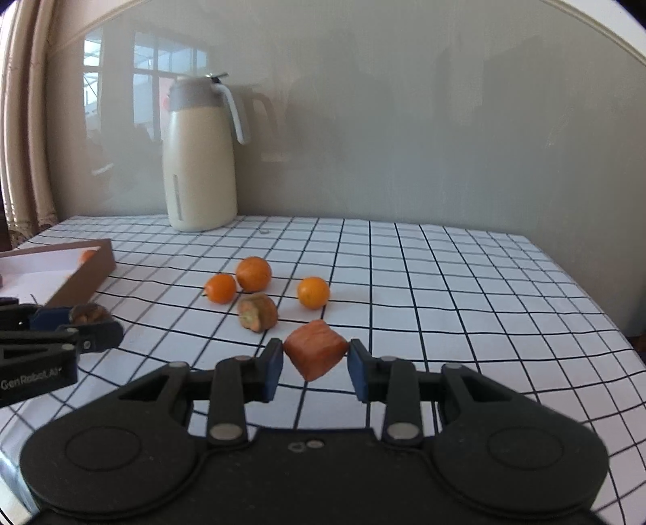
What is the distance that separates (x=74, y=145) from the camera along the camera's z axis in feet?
1.894

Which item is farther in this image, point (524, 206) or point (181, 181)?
point (524, 206)

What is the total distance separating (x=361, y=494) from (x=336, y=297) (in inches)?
11.30

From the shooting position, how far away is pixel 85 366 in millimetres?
211

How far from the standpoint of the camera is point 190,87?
396 mm

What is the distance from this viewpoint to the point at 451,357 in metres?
0.237

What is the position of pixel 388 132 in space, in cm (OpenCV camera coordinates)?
(13.1, -25.7, 48.9)

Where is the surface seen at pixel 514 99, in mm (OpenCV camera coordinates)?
(377, -335, 406)

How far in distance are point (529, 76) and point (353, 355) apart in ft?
2.075

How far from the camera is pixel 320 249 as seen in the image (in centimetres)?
43.8

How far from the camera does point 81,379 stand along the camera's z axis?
19.6 cm

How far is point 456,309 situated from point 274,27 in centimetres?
56.6

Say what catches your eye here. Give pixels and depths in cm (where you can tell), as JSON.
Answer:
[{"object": "stub", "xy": [257, 312], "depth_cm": 26.1}, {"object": "table", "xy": [464, 283], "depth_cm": 35.1}, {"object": "orange chunk", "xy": [316, 354], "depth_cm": 13.1}, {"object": "curtain", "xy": [20, 154]}]

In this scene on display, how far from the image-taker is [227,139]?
473mm

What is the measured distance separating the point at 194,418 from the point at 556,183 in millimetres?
707

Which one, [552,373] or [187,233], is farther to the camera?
[187,233]

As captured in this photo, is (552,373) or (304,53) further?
(304,53)

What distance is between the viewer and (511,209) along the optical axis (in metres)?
0.504
